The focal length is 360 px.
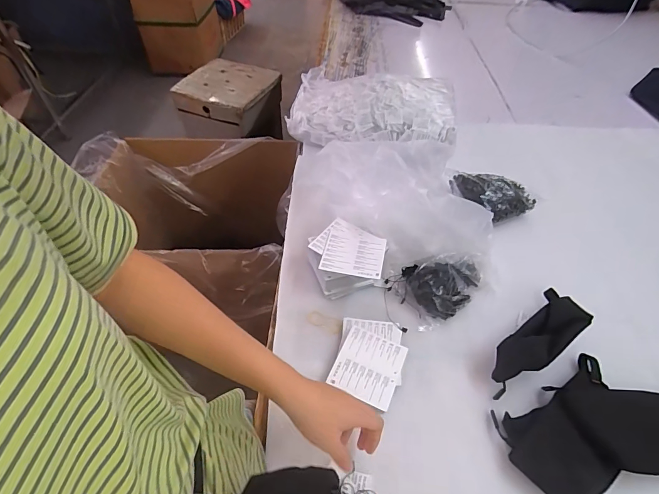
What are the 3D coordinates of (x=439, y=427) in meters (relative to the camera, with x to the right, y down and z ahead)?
(0.153, 0.250, 0.497)

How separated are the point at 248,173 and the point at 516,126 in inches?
35.08

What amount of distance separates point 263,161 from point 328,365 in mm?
921

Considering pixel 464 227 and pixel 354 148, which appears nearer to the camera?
pixel 464 227

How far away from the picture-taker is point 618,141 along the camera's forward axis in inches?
37.77

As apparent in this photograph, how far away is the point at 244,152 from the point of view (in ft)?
4.11

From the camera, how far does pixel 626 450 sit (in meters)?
0.42

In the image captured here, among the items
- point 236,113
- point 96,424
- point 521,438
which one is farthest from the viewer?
point 236,113

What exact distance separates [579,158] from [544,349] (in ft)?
2.42

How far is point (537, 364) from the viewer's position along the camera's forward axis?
0.50 metres

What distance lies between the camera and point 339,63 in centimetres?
132.3

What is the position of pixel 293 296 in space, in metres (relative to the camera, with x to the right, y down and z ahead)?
(-0.063, 0.085, 0.620)

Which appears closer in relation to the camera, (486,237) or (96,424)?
(96,424)

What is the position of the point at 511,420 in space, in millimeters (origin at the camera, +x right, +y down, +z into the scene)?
(249, 237, 490)

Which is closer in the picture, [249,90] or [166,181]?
[166,181]

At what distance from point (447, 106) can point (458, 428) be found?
0.70 metres

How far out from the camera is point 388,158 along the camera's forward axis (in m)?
0.64

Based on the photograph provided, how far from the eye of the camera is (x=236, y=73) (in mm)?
1837

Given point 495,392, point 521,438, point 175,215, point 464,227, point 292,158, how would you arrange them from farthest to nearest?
point 175,215
point 292,158
point 464,227
point 495,392
point 521,438

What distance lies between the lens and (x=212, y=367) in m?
0.38

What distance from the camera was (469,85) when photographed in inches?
51.37

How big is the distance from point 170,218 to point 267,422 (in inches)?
46.50

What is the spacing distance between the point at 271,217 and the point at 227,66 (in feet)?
3.22
